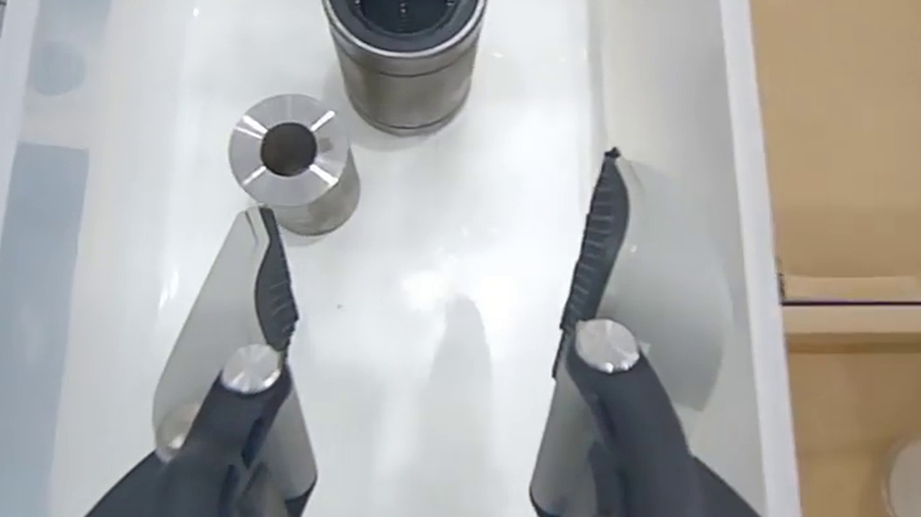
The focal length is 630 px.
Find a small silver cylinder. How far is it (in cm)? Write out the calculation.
Location: (292, 160)
Edges: (238, 183), (350, 149)
Size in the image = √((350 − 238)² + (183 − 149)²) = 117 px
True size ≈ 3.6 cm
Distance = focal length × true size ÷ size in the image = 630 × 3.6 ÷ 117 = 19.4 cm
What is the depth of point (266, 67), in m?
0.256
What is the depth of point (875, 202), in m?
0.252
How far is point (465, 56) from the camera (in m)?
0.202
